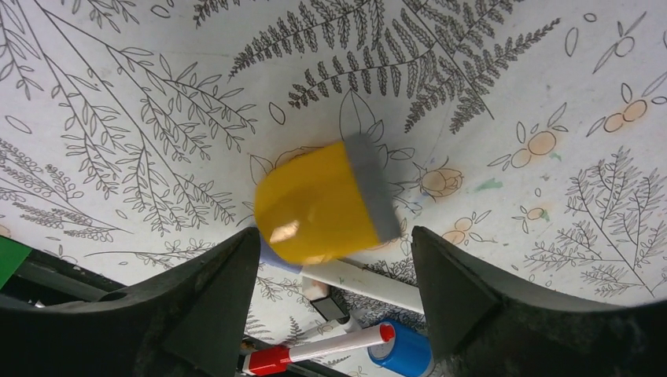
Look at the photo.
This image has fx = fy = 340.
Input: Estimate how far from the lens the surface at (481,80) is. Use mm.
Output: Around 123mm
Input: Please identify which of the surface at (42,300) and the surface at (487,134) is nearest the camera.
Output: The surface at (487,134)
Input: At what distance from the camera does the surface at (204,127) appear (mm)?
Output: Around 125mm
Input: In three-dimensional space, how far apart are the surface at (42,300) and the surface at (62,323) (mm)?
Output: Around 190mm
